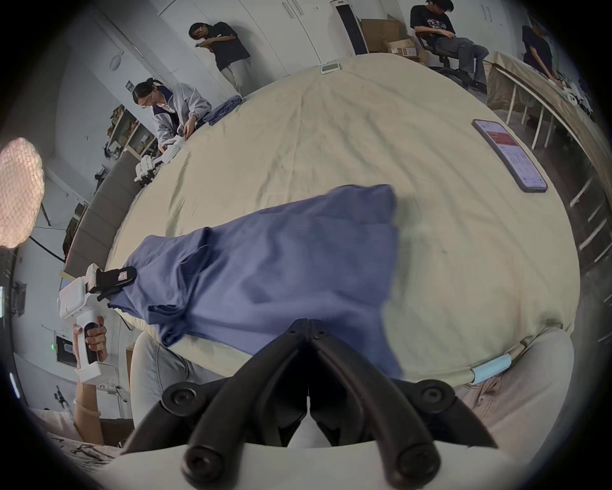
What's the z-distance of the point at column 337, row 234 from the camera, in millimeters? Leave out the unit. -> 163
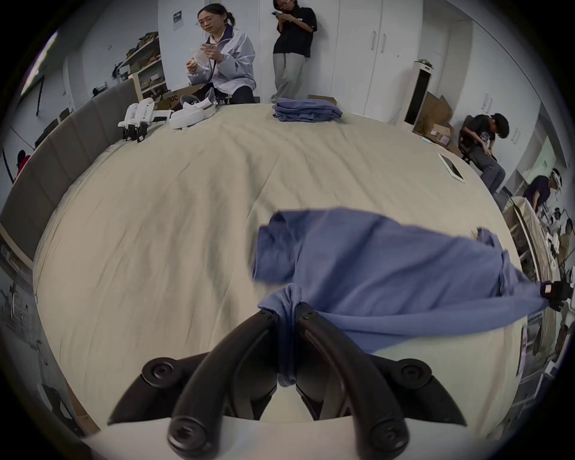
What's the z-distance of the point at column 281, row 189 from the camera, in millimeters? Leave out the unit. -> 279
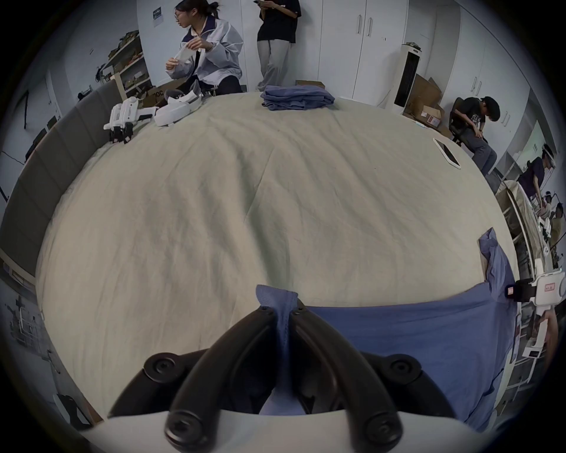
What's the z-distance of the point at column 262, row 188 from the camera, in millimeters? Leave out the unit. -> 256
